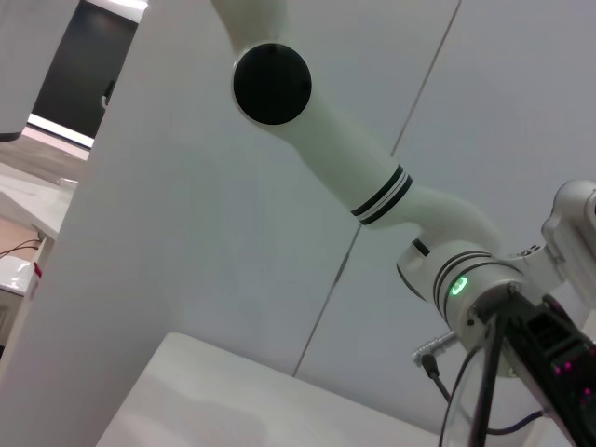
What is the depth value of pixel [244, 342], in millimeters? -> 729 millimeters.
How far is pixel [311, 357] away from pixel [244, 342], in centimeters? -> They're about 9.1 centimeters apart.
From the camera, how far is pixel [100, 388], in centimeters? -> Around 71.9 centimeters.
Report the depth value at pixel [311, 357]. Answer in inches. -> Roughly 29.2 inches.
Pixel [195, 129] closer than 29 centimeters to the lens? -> Nope.
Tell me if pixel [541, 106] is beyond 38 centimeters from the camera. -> Yep.
